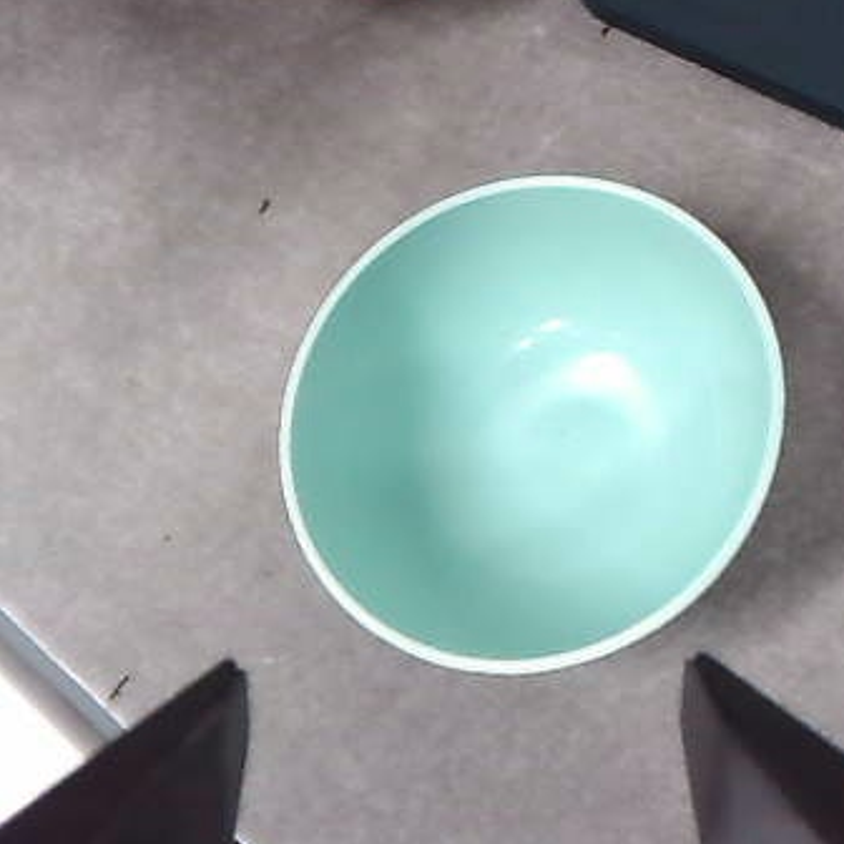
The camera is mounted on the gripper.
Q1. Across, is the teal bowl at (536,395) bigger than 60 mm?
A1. Yes

